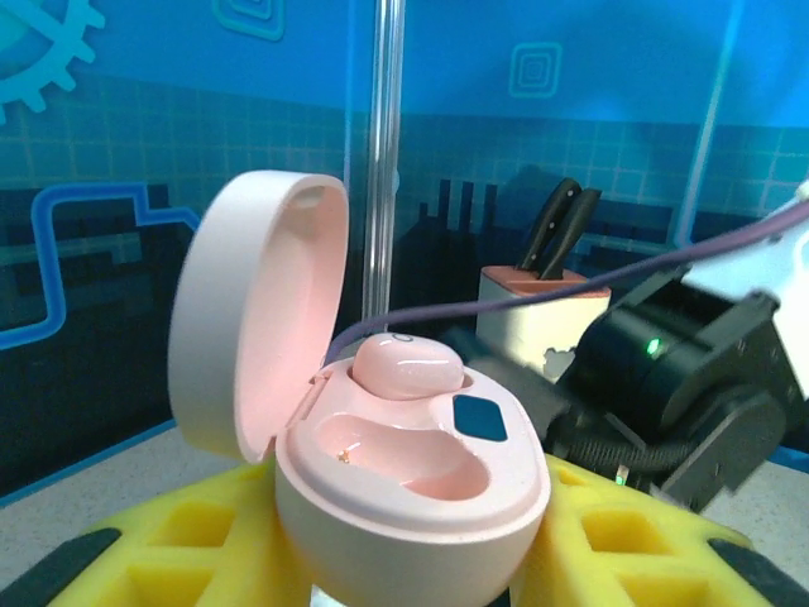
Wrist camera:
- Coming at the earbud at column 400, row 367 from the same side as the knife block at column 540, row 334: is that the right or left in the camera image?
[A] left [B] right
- B
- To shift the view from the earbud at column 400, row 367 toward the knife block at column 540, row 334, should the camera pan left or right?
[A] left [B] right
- B
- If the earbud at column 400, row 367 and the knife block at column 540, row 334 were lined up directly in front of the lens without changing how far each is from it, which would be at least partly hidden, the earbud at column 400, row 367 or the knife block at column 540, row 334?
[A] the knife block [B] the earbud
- A
